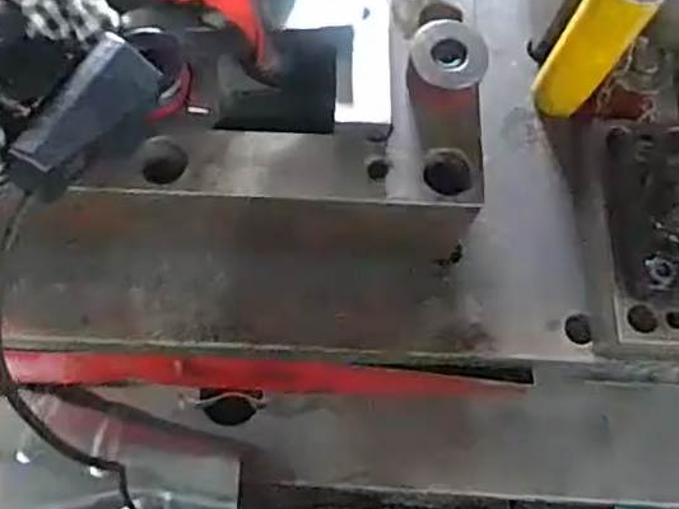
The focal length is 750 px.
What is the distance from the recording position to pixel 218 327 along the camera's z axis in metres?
0.498

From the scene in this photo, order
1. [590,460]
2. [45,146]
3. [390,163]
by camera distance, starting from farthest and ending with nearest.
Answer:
[590,460] → [390,163] → [45,146]

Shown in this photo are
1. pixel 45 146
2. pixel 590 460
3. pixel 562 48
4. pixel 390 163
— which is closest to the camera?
pixel 45 146

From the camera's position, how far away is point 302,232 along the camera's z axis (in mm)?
490

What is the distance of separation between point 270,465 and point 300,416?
0.043m

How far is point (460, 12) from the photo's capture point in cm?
45.7

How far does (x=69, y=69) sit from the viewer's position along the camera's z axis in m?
0.295

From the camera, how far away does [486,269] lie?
1.680ft

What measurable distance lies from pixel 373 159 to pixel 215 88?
0.100 metres

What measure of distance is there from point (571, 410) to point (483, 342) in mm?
159

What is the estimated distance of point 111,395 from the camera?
606 millimetres

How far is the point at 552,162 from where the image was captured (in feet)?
1.793

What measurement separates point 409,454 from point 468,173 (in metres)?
0.282

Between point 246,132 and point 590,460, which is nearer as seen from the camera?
point 246,132

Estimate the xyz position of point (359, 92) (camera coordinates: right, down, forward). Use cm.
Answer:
(1.1, -9.5, 43.0)

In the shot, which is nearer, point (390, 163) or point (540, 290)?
point (390, 163)

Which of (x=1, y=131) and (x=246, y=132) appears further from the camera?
(x=246, y=132)

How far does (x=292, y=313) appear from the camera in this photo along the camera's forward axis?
49.2 centimetres

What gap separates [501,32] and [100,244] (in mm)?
339

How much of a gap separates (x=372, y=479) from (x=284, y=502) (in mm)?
71

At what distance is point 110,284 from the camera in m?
0.504

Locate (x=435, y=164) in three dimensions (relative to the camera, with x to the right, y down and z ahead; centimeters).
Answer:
(5.4, -5.2, 42.7)

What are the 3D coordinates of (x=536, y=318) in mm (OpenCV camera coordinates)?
(130, 40, 513)
